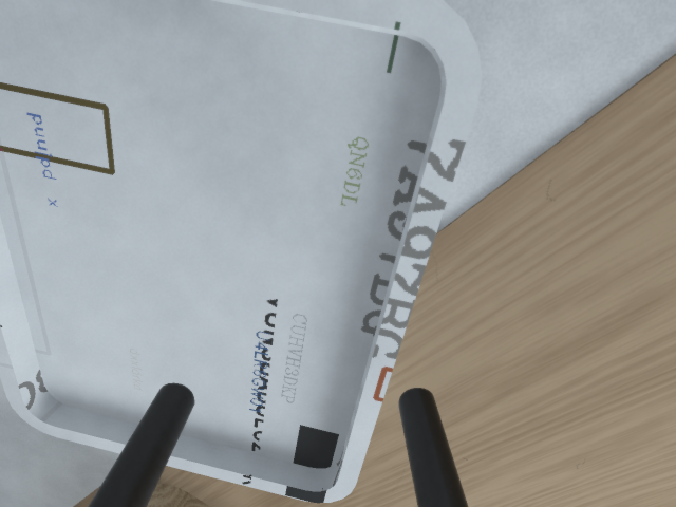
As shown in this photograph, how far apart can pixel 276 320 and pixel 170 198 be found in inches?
2.13

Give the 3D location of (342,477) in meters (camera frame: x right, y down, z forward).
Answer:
(0.002, 0.091, 0.148)

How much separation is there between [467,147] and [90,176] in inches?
4.58

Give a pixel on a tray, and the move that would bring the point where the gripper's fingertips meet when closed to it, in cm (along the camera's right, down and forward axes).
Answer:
(223, 219), offset (-2.5, -5.1, 1.6)

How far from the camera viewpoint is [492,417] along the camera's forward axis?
0.461 ft

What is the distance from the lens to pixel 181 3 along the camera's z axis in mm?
93

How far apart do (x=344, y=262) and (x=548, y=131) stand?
67mm

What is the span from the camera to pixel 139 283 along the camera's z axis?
133 millimetres

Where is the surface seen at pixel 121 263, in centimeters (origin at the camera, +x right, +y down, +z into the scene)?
(-7.7, 0.4, 13.0)

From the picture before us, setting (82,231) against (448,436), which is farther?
(448,436)

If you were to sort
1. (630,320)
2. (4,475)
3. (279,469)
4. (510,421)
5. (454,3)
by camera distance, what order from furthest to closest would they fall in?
1. (4,475)
2. (279,469)
3. (510,421)
4. (630,320)
5. (454,3)

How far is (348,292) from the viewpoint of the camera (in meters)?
0.12

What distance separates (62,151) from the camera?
0.12 m

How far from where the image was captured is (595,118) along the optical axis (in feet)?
0.31

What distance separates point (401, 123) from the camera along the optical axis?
0.319 ft

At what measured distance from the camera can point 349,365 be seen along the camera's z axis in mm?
136

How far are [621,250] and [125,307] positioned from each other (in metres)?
0.17
